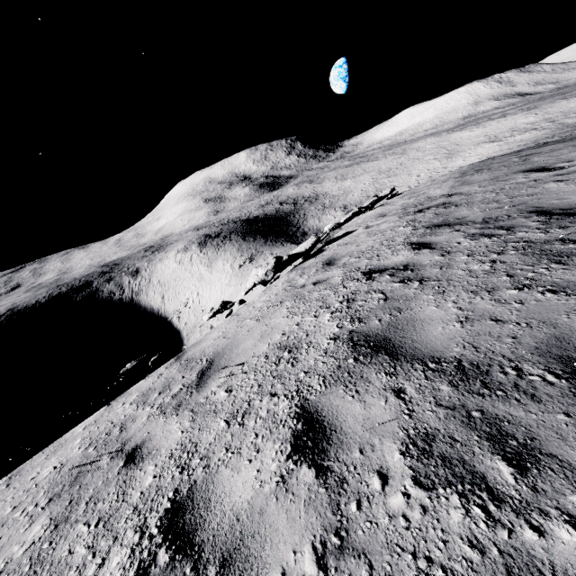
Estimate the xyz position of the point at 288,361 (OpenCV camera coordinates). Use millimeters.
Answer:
(5, 848, 3330)

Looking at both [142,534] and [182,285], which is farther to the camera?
[182,285]

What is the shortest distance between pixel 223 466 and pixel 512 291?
322 centimetres

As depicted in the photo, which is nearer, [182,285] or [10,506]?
[10,506]

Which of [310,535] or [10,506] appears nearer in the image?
[310,535]

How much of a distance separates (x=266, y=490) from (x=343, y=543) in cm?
59

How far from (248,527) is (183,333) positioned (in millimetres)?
60906

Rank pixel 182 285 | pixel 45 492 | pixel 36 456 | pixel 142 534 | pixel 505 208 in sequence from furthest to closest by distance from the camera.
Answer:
pixel 182 285 → pixel 505 208 → pixel 36 456 → pixel 45 492 → pixel 142 534

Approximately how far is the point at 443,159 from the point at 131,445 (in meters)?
86.6

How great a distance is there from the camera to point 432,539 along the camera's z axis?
1.38 m

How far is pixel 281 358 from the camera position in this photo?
348 cm

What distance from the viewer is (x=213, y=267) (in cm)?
6700

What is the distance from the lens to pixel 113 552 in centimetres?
196

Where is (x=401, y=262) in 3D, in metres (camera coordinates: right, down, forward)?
(1.86, -0.42, 4.71)

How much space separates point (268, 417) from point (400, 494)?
1238 millimetres

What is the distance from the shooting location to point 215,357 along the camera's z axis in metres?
4.55

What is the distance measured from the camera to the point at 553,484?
142cm

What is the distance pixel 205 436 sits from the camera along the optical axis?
2.72 meters

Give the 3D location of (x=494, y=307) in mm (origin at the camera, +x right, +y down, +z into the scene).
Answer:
(2031, 190, 2832)

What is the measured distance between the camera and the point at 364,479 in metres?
1.74

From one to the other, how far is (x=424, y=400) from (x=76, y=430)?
470cm

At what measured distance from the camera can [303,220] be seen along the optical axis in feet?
262

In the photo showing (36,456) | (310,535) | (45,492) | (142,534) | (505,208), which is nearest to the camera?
(310,535)
